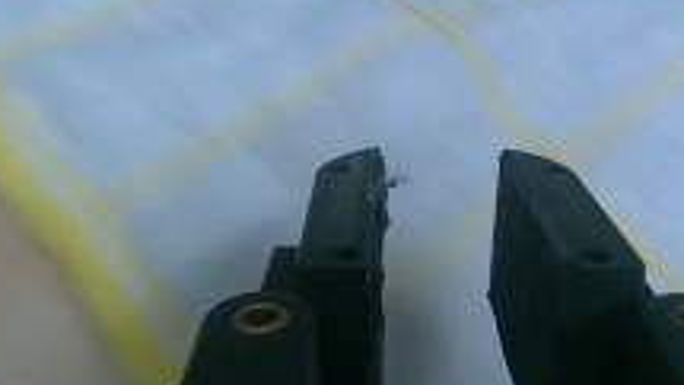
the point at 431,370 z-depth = 12.5 cm
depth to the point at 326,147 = 14.8 cm
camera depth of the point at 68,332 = 12.4 cm
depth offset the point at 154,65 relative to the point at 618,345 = 8.6 cm
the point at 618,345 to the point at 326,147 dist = 8.8 cm
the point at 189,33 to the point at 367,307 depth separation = 8.4 cm
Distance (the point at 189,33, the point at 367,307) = 10.5 cm
